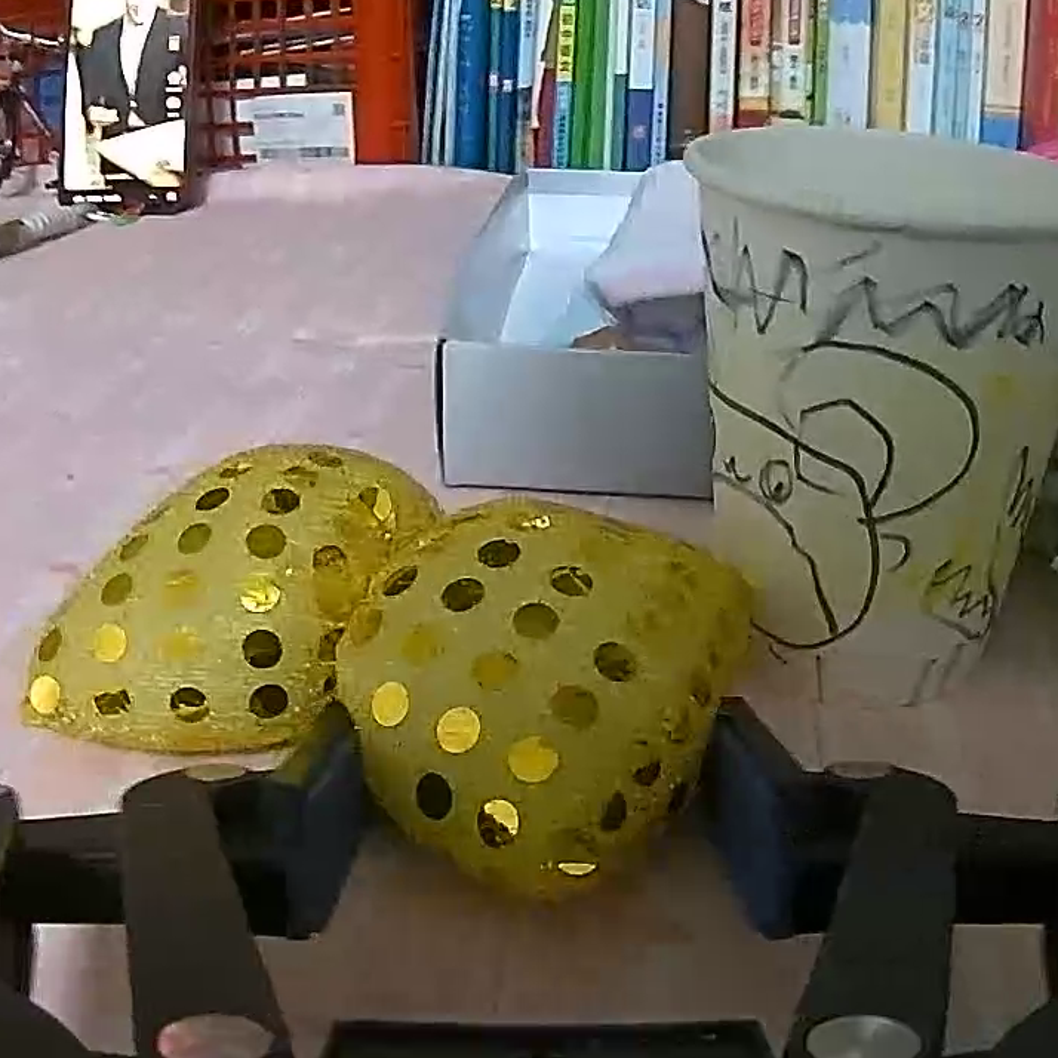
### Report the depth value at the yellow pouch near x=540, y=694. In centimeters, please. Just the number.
13

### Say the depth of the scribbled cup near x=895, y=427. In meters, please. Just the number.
0.16

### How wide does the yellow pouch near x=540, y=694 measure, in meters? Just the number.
0.05

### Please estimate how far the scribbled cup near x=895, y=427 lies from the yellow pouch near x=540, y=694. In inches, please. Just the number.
3

